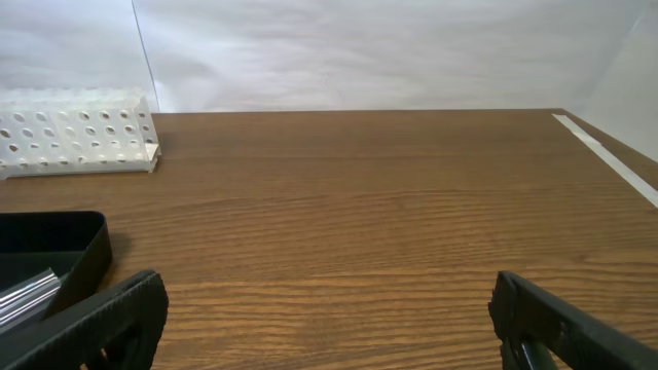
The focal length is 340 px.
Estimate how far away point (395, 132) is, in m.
0.556
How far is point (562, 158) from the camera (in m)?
0.504
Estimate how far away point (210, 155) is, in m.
0.474
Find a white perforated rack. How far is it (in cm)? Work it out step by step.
Position in the image: (74, 130)
Edge pixels: (76, 89), (80, 171)
Size in pixels = √((80 - 76)² + (171 - 89)²) = 82 px
Actual size ≈ 10.0 cm
Depth = focal length · actual size / size in pixels = 340 · 10.0 / 82 = 41.5 cm
